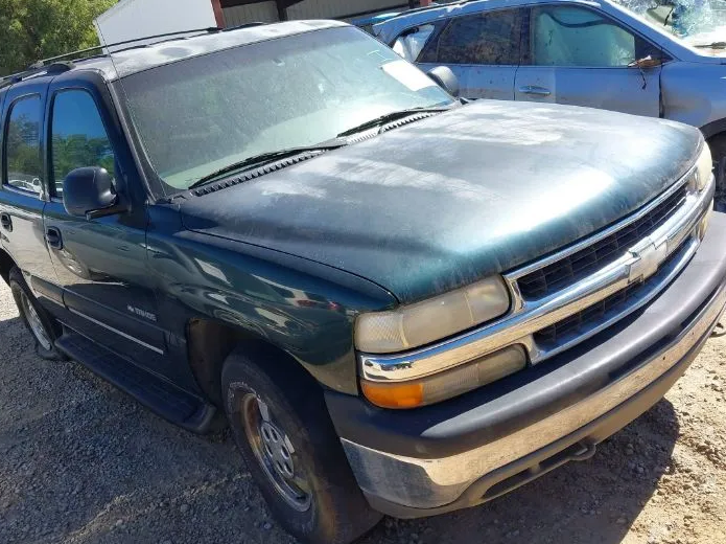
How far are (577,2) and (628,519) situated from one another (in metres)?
4.32

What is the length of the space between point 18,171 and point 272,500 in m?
2.73

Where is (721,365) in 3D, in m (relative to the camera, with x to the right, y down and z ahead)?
(1.80, 0.47, 3.59)

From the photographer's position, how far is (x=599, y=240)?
2373 mm

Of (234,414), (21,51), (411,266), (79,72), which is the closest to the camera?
(411,266)

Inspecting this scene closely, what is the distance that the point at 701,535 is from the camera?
2.58 metres

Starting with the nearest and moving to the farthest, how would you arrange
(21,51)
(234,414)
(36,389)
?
1. (234,414)
2. (36,389)
3. (21,51)

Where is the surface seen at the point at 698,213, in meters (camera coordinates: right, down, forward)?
(1.38, -0.24, 2.94)

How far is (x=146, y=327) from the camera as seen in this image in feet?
10.7

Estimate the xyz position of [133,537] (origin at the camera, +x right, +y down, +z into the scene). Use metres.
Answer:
(-1.02, 1.18, 3.11)

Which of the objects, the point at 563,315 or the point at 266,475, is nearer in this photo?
the point at 563,315

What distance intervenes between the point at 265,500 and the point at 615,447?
1521 millimetres

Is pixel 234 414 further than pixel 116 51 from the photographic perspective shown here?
No

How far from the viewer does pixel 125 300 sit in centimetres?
334

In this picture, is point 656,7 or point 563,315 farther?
point 656,7

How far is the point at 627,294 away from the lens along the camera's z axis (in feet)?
8.29

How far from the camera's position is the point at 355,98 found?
11.5 ft

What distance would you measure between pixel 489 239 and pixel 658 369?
801 millimetres

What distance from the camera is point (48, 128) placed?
379 centimetres

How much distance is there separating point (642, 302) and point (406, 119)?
1506 mm

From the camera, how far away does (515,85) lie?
19.7ft

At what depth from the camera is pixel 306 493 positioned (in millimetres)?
2680

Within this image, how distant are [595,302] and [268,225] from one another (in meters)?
1.16
